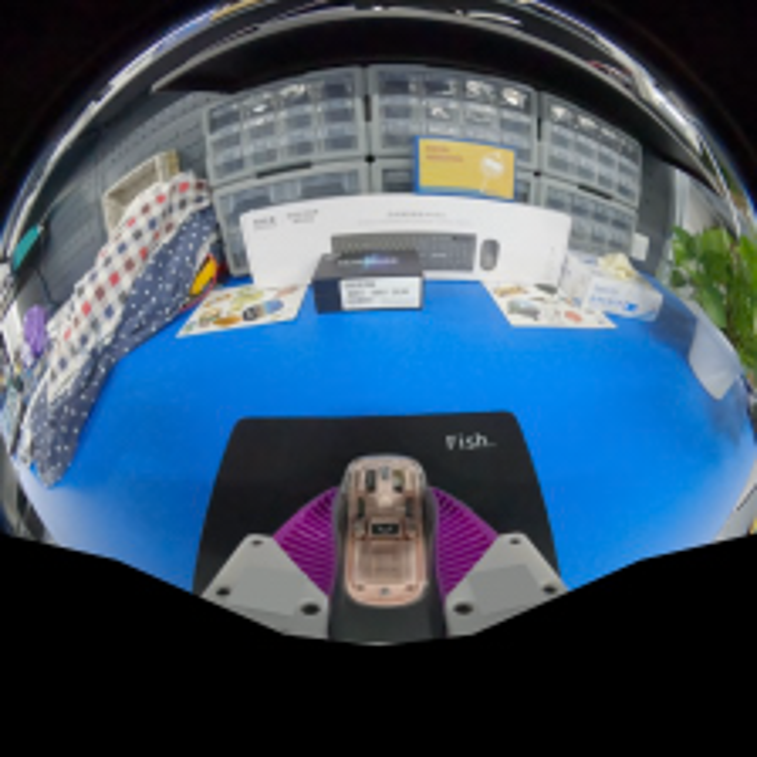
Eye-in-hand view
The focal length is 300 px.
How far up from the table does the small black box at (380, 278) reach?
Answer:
Approximately 5.6 cm.
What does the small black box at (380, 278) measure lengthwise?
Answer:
Approximately 13.7 cm.
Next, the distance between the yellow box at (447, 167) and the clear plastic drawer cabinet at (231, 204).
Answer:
Approximately 37.2 cm.
